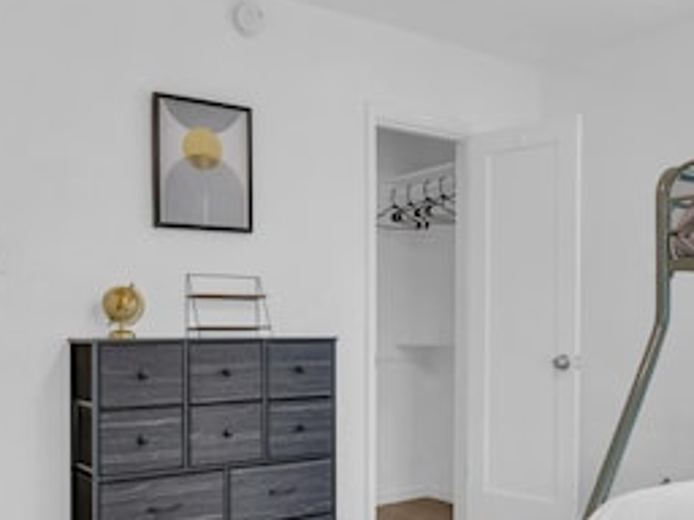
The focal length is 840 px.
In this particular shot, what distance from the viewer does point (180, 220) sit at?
3397 mm

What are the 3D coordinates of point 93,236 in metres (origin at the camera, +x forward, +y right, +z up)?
(3.22, -0.94, 0.07)

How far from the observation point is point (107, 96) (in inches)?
130

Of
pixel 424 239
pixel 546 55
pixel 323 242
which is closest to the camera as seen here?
pixel 323 242

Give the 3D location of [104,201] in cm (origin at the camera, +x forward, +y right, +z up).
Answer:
(326, -90, 21)

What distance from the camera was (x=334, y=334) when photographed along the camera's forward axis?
3791 mm

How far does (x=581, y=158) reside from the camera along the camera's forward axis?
416 centimetres

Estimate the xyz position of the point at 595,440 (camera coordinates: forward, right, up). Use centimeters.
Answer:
(411, 126, -92)

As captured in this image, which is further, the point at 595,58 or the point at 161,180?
the point at 595,58

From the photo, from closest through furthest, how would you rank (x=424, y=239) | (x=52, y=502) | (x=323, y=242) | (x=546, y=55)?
1. (x=52, y=502)
2. (x=323, y=242)
3. (x=546, y=55)
4. (x=424, y=239)

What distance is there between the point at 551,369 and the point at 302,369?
4.29 feet

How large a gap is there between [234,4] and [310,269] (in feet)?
3.74

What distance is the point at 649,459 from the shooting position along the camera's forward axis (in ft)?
12.6

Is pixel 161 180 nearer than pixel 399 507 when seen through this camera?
Yes

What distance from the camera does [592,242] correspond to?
13.8ft

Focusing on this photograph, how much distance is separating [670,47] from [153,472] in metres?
3.01

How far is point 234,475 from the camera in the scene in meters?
3.09

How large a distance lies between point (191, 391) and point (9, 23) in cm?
144

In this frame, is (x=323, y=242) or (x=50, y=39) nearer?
(x=50, y=39)

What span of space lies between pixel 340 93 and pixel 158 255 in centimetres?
117

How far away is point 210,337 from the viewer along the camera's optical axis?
3393 mm

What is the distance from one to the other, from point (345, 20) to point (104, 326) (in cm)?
179

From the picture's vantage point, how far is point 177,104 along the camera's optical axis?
343 centimetres
